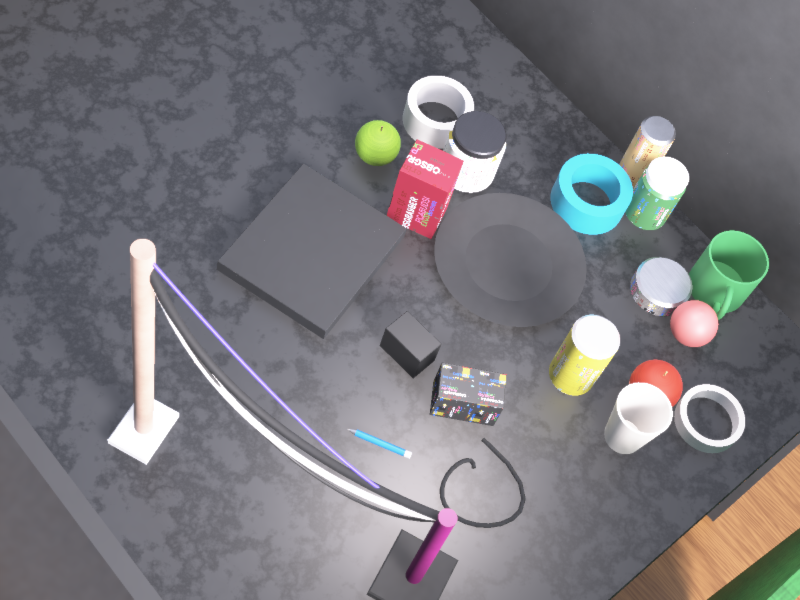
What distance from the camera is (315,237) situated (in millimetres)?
1820

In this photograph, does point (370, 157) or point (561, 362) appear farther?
point (370, 157)

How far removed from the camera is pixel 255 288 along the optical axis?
1773mm

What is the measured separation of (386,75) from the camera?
201.6cm

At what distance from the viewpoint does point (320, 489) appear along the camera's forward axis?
1665 millimetres

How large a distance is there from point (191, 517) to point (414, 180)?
545 millimetres

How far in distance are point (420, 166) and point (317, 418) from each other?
37.6 cm

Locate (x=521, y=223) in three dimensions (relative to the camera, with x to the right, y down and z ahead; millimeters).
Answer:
(180, -113, 1915)

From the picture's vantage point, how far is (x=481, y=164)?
6.119ft

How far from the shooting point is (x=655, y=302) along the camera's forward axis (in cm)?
185.4

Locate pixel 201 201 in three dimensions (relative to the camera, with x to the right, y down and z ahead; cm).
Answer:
(-28.3, -14.1, 184.7)

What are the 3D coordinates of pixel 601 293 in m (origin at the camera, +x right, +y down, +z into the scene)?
(0.294, -0.009, 1.886)

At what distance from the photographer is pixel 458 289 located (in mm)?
1832

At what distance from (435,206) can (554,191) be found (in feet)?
0.721

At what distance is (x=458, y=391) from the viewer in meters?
1.700

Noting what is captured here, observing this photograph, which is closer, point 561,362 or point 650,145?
point 561,362

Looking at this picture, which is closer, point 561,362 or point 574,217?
point 561,362

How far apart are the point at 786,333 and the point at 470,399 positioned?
527 millimetres

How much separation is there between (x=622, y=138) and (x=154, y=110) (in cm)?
86.8

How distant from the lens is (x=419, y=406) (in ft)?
5.731

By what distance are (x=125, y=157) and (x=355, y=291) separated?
392 millimetres
